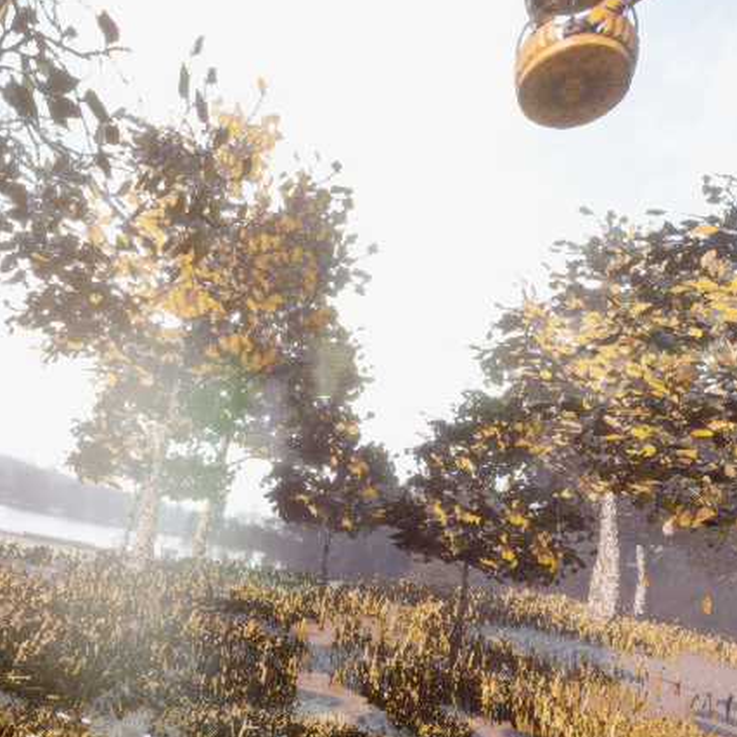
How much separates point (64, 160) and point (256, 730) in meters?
18.2

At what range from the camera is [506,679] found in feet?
76.6

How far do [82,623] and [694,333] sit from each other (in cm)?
2319

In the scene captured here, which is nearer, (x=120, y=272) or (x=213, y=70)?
(x=213, y=70)

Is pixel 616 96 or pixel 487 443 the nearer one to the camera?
pixel 616 96

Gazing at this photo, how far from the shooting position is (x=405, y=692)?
723 inches

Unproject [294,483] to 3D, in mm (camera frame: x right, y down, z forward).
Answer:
(-4849, 7364, 34391)

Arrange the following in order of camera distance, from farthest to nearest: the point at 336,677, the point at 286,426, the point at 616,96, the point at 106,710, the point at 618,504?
the point at 618,504
the point at 286,426
the point at 336,677
the point at 106,710
the point at 616,96

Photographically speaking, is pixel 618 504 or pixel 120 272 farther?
pixel 618 504

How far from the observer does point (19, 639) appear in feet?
43.4

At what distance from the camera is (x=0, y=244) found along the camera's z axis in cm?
2740

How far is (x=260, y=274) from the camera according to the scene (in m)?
32.1

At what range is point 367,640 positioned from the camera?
25.1 m

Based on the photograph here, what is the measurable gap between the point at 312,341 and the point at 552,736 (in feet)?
70.1

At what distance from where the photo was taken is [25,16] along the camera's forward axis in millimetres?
12764

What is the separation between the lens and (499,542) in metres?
24.8

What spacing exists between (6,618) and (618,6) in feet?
64.0

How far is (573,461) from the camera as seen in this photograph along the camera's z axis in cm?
5016

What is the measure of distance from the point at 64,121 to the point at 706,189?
18820 mm

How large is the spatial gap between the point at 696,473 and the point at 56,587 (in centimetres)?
2486

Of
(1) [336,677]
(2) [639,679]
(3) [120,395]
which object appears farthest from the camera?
(3) [120,395]

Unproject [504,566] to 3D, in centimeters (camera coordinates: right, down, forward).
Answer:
(608, 925, 2619)

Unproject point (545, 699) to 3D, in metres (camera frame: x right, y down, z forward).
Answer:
(6.23, 12.00, 20.34)
